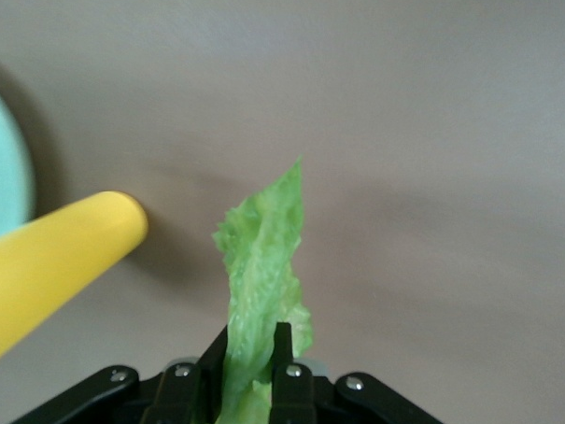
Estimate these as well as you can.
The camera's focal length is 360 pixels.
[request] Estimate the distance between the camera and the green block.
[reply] This photo doesn't show any green block.
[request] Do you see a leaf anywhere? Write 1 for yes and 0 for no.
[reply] 1
